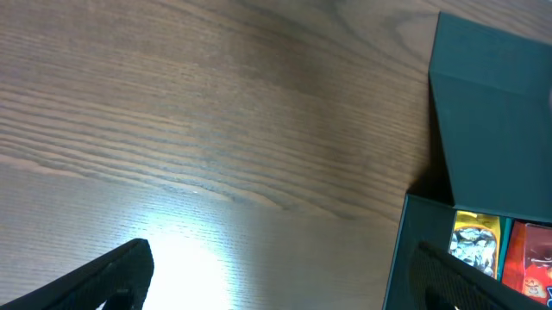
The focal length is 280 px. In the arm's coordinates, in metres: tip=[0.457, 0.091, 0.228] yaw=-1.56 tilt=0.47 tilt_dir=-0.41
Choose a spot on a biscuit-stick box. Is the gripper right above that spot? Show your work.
Biscuit-stick box: at (528, 265)
Where the gripper would land: (236, 177)
Offset right in the image ≈ 0.343 m
Offset up in the image ≈ -0.102 m
Image right, in the arm's axes = (cos(yaw), sin(yaw)) = (cos(-1.56), sin(-1.56)) = (0.011, -1.000)
Image up, in the arm's axes = (-sin(yaw), cos(yaw)) = (1.000, 0.011)
Move = offset right × image right + offset up × image up = 0.343 × (0.011, -1.000) + (-0.102) × (1.000, 0.011) = (-0.098, -0.344) m
Target = tip + move = (0.457, 0.091) + (-0.098, -0.344) = (0.359, -0.253) m
Distance to move = √((-0.098)² + (-0.344)²) = 0.358 m
Lined up (within 0.02 m)? 0.358 ≥ 0.02, so no
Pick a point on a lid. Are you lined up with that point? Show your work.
Lid: at (492, 65)
Where the gripper would land: (236, 177)
Offset right in the image ≈ 0.348 m
Offset up in the image ≈ 0.154 m
Image right, in the arm's axes = (cos(yaw), sin(yaw)) = (cos(-1.56), sin(-1.56)) = (0.011, -1.000)
Image up, in the arm's axes = (-sin(yaw), cos(yaw)) = (1.000, 0.011)
Move = offset right × image right + offset up × image up = 0.348 × (0.011, -1.000) + 0.154 × (1.000, 0.011) = (0.158, -0.346) m
Target = tip + move = (0.457, 0.091) + (0.158, -0.346) = (0.615, -0.255) m
Distance to move = √(0.158² + (-0.346)²) = 0.380 m
Lined up (within 0.02 m)? 0.380 ≥ 0.02, so no
